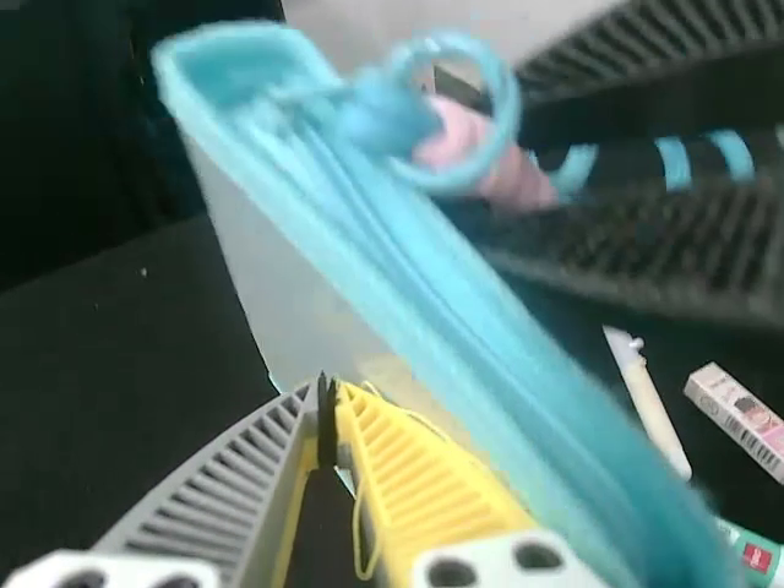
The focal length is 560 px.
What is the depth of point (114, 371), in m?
0.405
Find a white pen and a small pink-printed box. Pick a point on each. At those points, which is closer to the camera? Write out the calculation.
White pen: pixel (642, 392), depth ≈ 30.3 cm
Small pink-printed box: pixel (735, 412), depth ≈ 27.4 cm
Depths: 27.4 < 30.3
Closer to the camera: small pink-printed box
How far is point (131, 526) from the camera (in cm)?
8.0
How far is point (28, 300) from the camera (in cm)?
48.6
